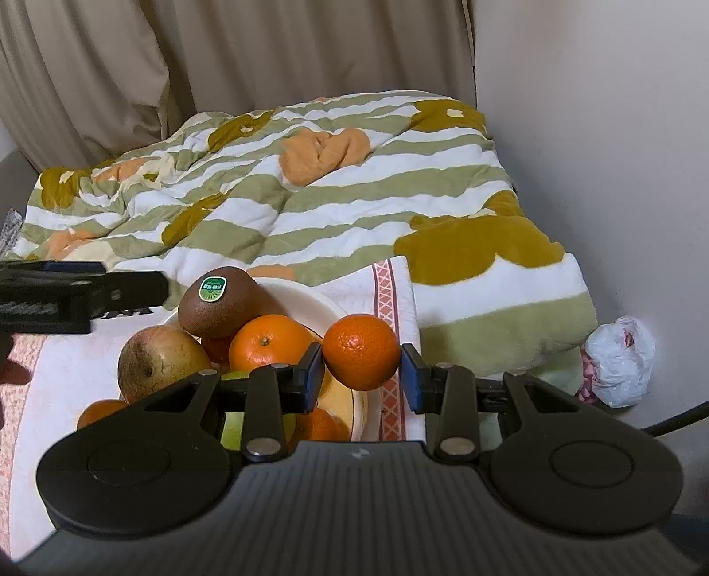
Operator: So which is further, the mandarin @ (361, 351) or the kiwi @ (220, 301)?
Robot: the kiwi
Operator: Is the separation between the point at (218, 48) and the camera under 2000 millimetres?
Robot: yes
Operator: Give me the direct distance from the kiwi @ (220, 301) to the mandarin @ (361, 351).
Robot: 118 millimetres
